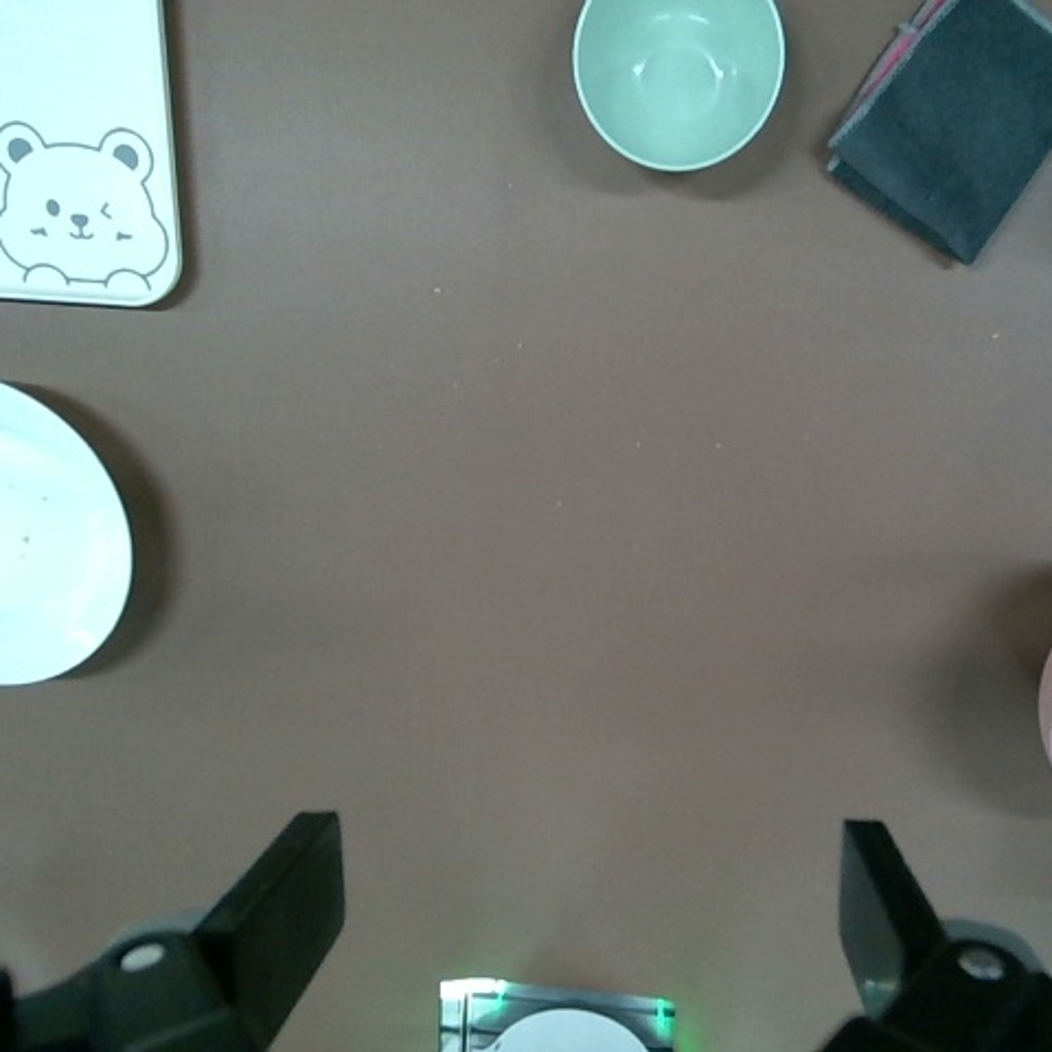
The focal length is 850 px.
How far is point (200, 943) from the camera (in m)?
0.114
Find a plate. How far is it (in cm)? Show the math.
Position in the image: (38, 520)
Opposite edges: (39, 404), (39, 680)
Size in the image = 680 − 404 = 276 px
Actual size ≈ 20.1 cm
Distance = focal length × actual size / size in the image = 850 × 20.1 / 276 = 61.9 cm
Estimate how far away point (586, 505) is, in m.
0.600
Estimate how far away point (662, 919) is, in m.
0.680
